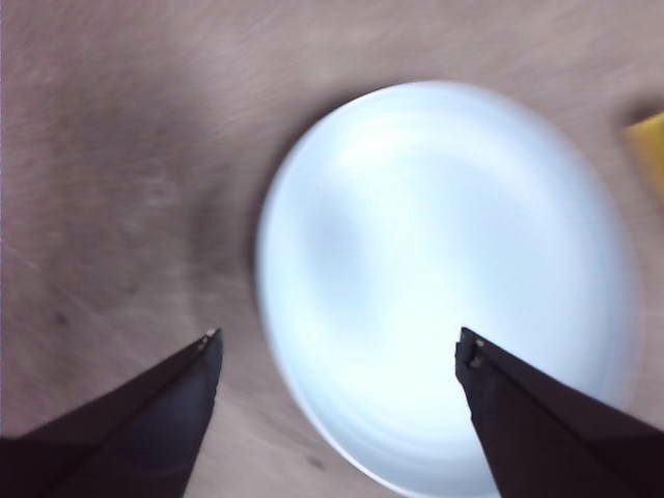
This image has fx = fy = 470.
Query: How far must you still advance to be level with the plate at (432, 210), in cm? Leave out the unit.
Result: 12.1
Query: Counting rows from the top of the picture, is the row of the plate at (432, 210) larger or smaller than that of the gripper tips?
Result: smaller
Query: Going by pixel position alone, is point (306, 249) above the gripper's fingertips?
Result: yes
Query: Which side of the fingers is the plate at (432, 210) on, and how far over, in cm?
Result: right 4.8
